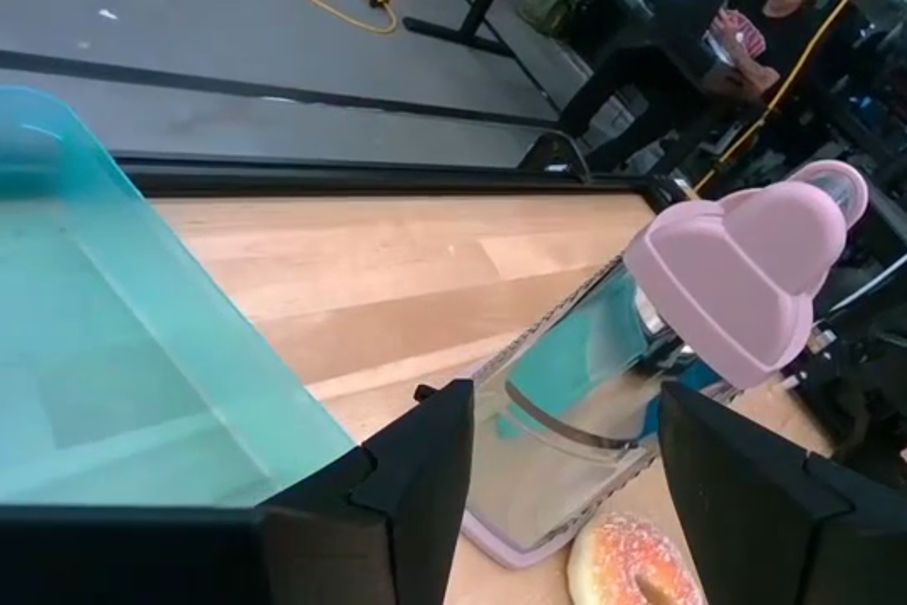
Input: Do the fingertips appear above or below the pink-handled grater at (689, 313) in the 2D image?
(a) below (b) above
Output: (a) below
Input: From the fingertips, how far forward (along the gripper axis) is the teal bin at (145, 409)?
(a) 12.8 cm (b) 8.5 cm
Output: (a) 12.8 cm
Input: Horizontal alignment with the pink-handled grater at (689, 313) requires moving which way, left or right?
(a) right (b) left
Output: (a) right
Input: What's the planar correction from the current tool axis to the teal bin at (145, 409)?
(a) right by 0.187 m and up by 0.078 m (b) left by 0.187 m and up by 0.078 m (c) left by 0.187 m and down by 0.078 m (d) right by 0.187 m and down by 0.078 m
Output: (c) left by 0.187 m and down by 0.078 m
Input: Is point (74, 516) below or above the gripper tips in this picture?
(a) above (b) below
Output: (b) below
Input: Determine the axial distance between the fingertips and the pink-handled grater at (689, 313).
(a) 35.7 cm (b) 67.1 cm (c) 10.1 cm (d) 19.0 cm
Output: (c) 10.1 cm
